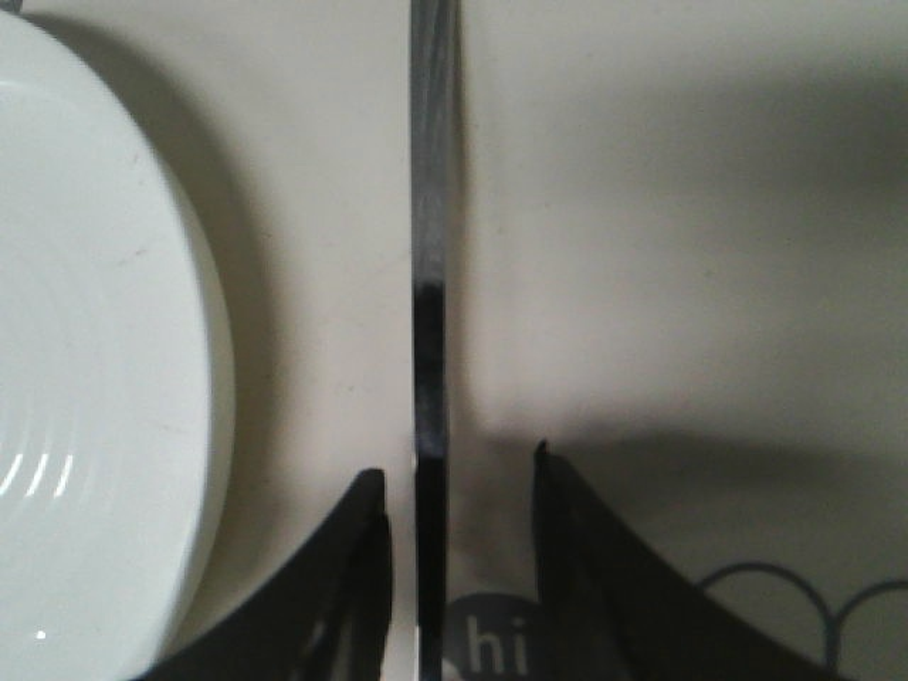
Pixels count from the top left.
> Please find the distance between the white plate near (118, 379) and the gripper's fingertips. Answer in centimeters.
about 9.0 centimeters
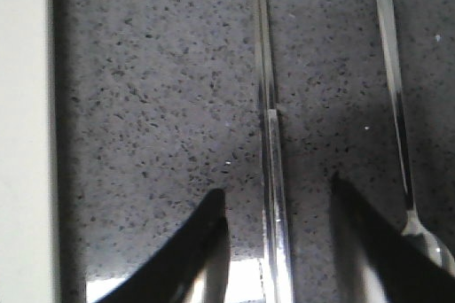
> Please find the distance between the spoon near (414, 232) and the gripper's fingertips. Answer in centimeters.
about 11.5 centimeters
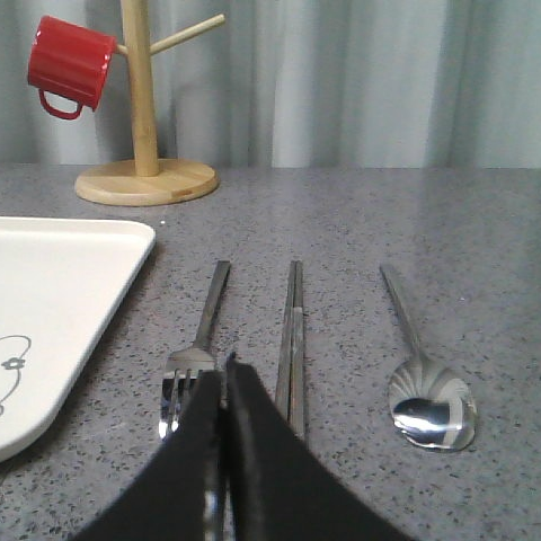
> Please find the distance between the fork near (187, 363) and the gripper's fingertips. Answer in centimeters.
about 14.9 centimeters
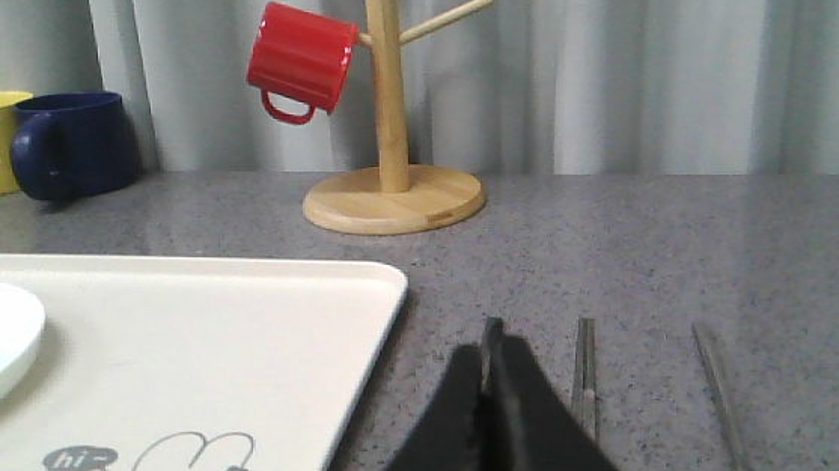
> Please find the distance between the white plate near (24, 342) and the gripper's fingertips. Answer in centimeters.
about 36.9 centimeters
